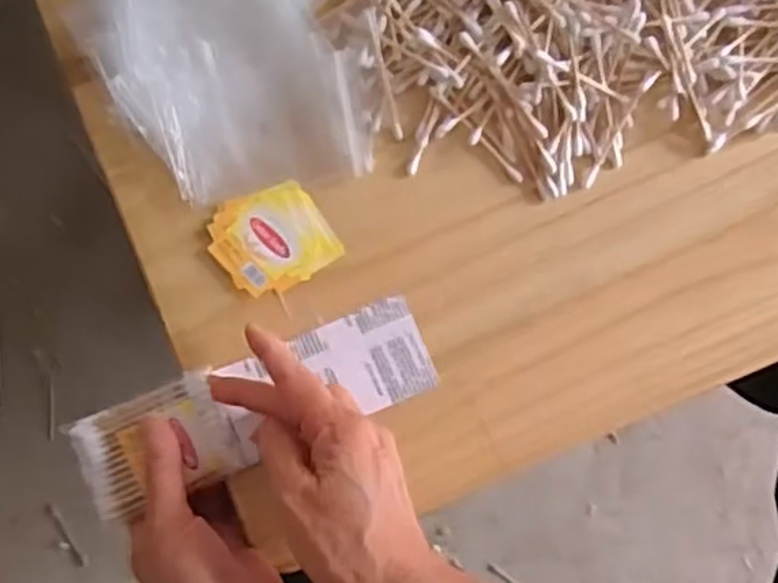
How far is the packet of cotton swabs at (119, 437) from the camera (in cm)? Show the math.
Edges: (82, 477), (227, 416)
Real size ≈ 8.1 cm
Size in the image = √((227 − 82)² + (477 − 416)²) = 157 px
Focal length ≈ 830 px
Depth = focal length × real size ÷ size in the image = 830 × 8.1 ÷ 157 = 42.8 cm
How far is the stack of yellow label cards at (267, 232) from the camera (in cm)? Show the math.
Edges: (223, 271), (318, 208)
Real size ≈ 6.1 cm
Size in the image = √((318 − 223)² + (271 − 208)²) = 114 px
Depth = focal length × real size ÷ size in the image = 830 × 6.1 ÷ 114 = 44.4 cm
